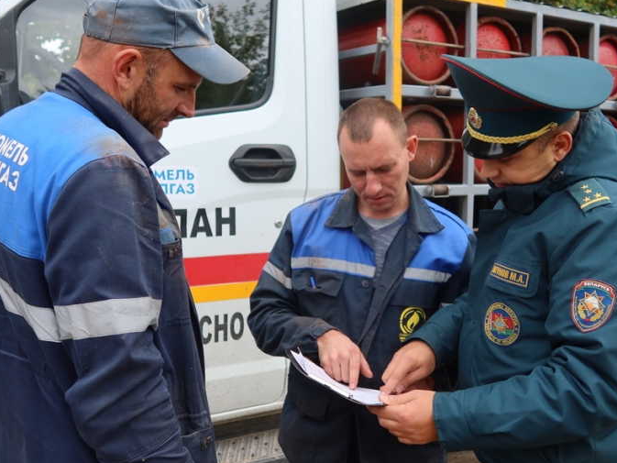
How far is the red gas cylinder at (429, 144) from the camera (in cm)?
304.5
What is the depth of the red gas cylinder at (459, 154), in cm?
317.6
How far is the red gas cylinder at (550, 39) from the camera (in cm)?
345.3
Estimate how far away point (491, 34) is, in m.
3.22
